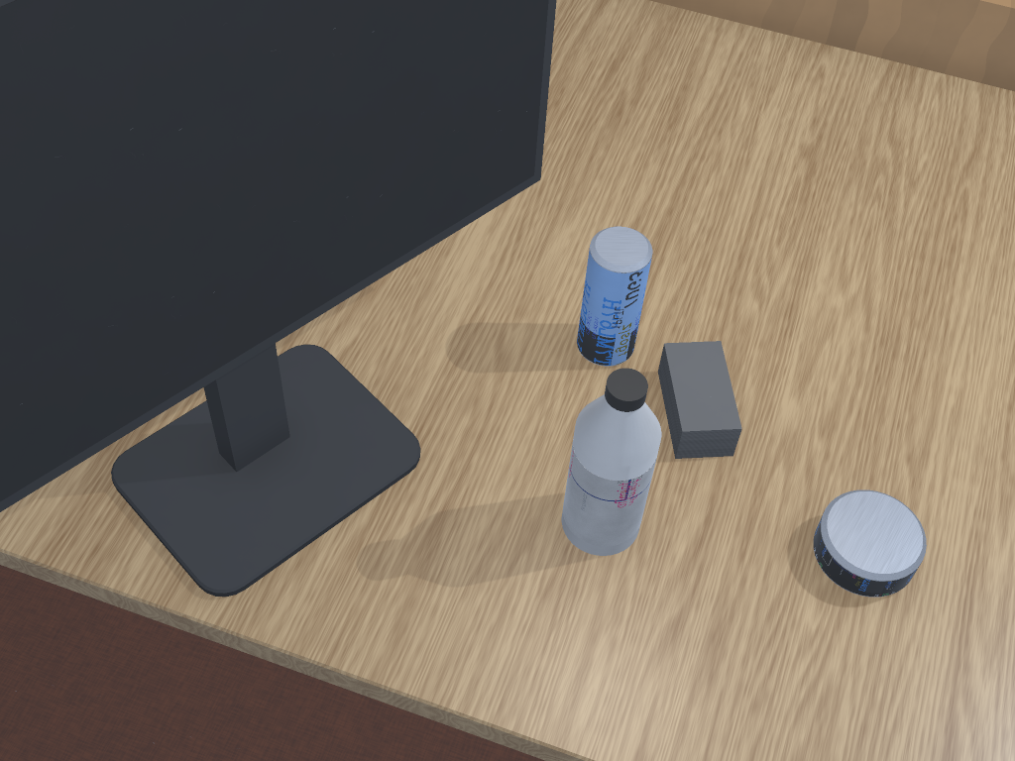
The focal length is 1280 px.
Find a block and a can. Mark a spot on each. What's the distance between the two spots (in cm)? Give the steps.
Block: at (699, 399), depth ≈ 110.0 cm
Can: at (869, 543), depth ≈ 102.7 cm
Offset in the image plane ≈ 16.9 cm
Depth offset = 110.0 − 102.7 = 7.3 cm
Straight-line distance = √(offset in the image plane² + depth offset²) = √(16.9² + 7.3²) = 18.4 cm
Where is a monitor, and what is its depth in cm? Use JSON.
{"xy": [236, 240], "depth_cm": 87.1}
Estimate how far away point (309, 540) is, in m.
1.04
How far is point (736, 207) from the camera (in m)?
1.30
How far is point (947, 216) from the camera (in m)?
1.31
